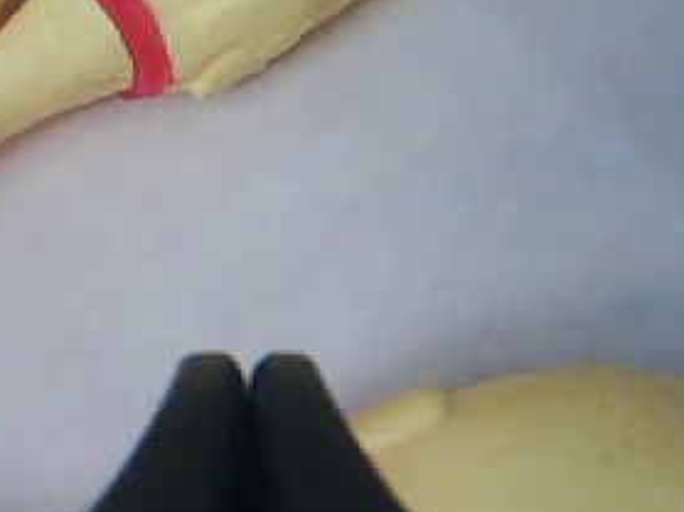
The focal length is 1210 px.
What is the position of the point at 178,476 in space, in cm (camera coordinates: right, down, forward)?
(-1.2, 1.6, 9.2)

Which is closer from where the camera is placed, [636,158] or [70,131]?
[70,131]

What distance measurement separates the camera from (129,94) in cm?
33.8

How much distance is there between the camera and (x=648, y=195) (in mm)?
390

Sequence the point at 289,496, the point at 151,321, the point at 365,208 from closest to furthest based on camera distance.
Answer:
1. the point at 289,496
2. the point at 151,321
3. the point at 365,208

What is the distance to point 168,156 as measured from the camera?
14.31 inches

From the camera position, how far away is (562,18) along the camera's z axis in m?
0.408

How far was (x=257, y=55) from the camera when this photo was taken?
0.341 meters

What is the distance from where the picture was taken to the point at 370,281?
1.188 ft

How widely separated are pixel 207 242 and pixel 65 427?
2.62 inches

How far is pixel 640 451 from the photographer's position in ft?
0.928

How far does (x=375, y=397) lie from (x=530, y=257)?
66 millimetres

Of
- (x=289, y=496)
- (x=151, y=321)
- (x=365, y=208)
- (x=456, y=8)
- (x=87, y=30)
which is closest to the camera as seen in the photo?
(x=289, y=496)

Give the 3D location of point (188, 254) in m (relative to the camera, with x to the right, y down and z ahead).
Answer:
(-0.045, 0.000, 0.354)

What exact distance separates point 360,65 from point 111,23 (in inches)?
3.79

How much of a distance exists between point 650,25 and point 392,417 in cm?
18.8

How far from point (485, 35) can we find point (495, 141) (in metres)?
0.039

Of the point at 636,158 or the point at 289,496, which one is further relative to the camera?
the point at 636,158

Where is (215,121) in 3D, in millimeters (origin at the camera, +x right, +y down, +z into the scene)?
(-39, -41, 370)

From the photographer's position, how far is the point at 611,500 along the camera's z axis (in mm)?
277

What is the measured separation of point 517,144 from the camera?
1.273 ft

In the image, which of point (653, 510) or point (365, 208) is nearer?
point (653, 510)

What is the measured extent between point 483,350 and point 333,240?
0.176 feet
